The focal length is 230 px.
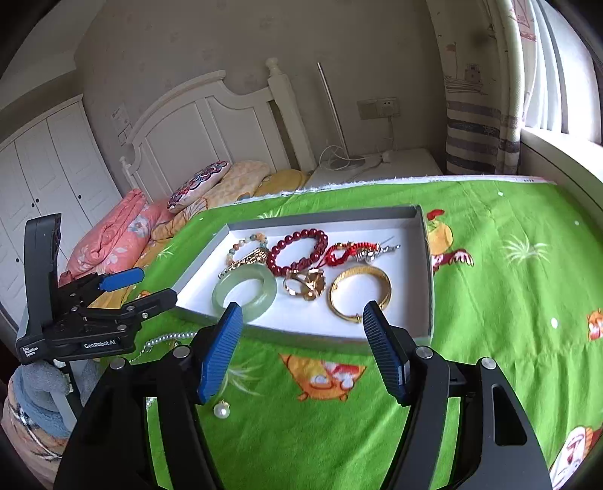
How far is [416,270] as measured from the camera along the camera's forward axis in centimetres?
20.2

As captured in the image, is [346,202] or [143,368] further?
[346,202]

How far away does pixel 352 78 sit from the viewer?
30.00 inches

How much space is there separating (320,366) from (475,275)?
0.165 m

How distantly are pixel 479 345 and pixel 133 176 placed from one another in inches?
83.49

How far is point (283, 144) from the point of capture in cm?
103.1

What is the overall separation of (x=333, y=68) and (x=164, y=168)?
4.025 feet

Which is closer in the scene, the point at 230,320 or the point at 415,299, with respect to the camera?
the point at 230,320

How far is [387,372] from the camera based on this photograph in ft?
0.240

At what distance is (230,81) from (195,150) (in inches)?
18.30

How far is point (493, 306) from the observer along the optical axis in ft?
0.478

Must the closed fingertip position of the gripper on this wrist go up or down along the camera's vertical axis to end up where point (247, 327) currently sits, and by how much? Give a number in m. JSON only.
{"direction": "down", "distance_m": 0.030}

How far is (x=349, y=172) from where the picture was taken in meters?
0.845

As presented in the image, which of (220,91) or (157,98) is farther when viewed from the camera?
(157,98)

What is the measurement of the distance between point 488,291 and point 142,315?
0.294 m

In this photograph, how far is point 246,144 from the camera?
1.070m

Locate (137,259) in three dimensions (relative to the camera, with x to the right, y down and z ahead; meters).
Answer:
(-0.823, 0.048, 0.944)

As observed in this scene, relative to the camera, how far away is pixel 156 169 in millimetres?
1343

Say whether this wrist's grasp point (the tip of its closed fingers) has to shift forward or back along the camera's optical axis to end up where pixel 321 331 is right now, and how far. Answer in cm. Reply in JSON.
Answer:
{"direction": "forward", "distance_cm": 6.4}

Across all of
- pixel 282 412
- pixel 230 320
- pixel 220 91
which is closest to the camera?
pixel 230 320

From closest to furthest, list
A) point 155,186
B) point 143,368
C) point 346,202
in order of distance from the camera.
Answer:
point 143,368, point 346,202, point 155,186

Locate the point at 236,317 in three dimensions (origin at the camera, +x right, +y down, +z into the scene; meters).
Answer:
(-0.031, 0.032, 0.104)

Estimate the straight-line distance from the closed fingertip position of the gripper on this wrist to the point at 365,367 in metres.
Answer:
0.074

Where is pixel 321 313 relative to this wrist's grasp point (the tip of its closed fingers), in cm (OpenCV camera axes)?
(1.6, 2.2, 7.9)

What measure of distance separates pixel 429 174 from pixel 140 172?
1874mm

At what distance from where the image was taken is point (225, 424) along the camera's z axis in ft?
0.467

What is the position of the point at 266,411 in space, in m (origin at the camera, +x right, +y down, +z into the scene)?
(-0.029, 0.126, 0.148)
